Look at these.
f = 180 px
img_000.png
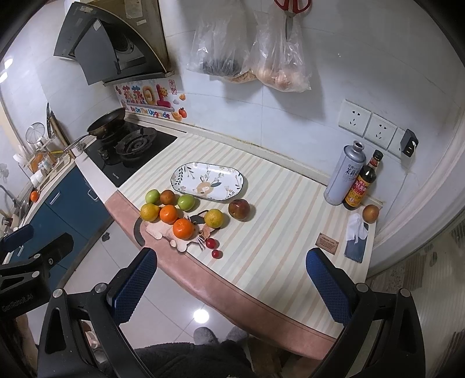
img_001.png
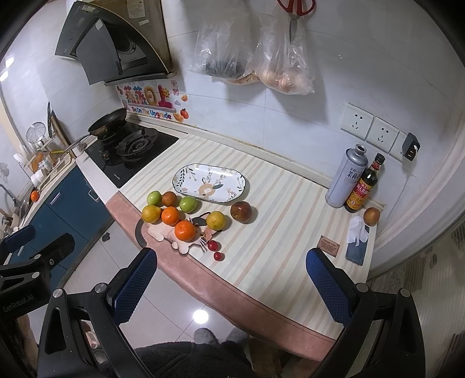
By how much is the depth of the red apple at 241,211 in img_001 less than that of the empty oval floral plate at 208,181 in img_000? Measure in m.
0.140
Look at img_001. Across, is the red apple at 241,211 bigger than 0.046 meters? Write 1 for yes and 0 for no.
1
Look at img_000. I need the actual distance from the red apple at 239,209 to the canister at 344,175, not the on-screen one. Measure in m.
0.346
